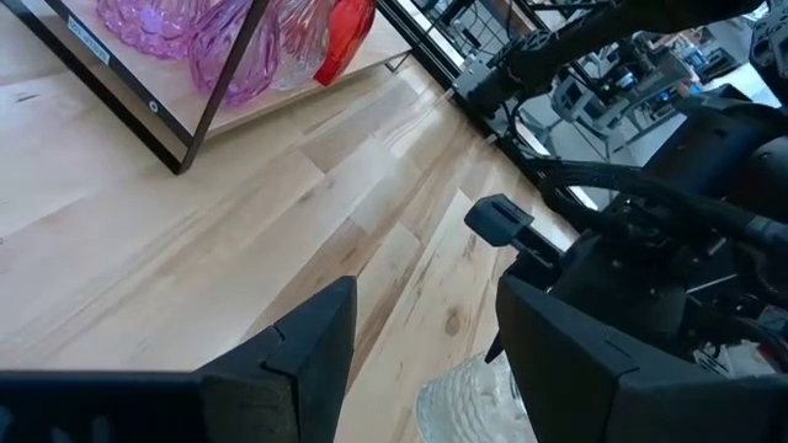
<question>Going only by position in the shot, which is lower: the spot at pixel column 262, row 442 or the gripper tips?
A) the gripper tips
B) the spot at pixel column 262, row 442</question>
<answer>B)</answer>
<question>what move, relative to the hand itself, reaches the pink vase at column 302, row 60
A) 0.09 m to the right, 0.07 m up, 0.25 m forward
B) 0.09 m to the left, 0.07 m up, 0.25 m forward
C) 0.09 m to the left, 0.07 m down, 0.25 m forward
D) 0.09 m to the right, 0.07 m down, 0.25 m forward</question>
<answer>B)</answer>
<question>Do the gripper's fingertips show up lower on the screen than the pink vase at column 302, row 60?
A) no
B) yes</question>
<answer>B)</answer>
